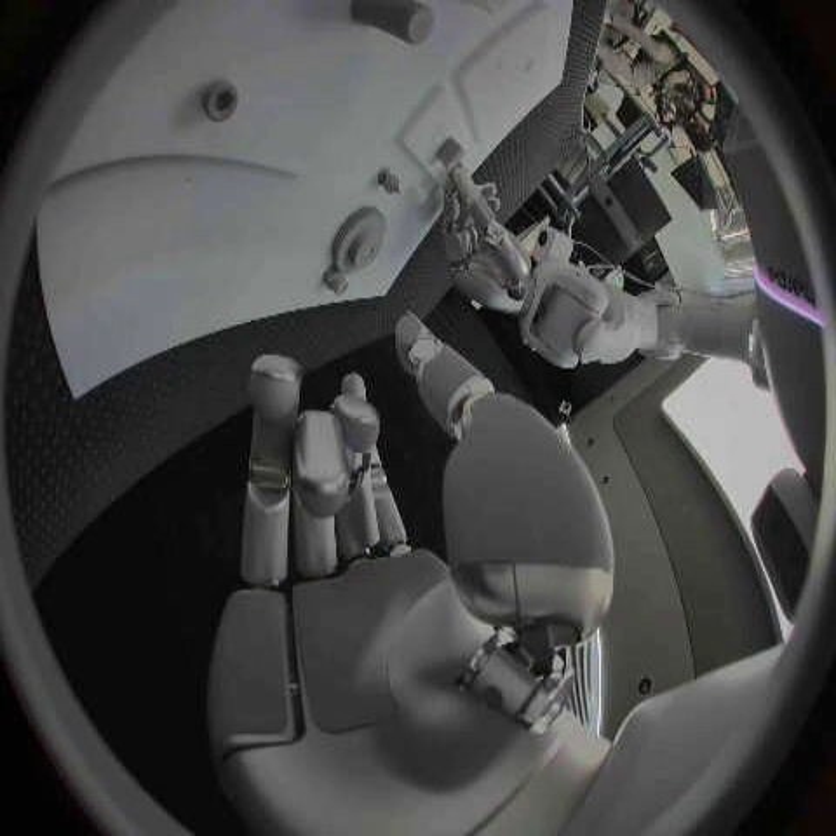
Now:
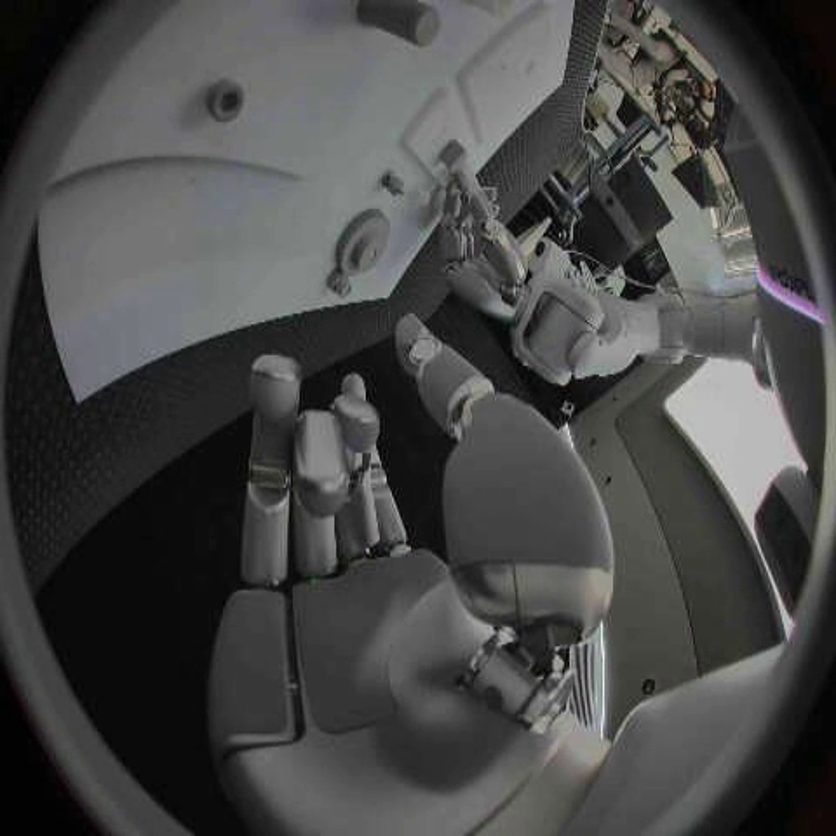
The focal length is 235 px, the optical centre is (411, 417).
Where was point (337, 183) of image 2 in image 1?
[332, 181]
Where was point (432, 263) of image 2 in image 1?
[430, 263]
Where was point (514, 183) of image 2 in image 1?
[512, 182]
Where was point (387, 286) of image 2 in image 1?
[384, 284]
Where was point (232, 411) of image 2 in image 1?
[229, 410]
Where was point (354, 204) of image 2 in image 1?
[350, 202]
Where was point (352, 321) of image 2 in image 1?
[350, 320]
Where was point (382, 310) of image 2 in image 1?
[380, 309]
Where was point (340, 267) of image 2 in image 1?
[336, 264]
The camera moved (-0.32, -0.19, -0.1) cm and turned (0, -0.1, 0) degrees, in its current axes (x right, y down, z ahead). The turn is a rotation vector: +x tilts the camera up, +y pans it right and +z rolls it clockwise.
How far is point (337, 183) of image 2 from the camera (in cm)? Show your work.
Match in image 1: (332, 181)
Lens distortion: too large to triangulate
Depth by eye ≈ 13.1 cm
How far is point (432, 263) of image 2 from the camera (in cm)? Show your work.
Match in image 1: (430, 263)
Lens distortion: too large to triangulate
Depth by eye ≈ 42.2 cm
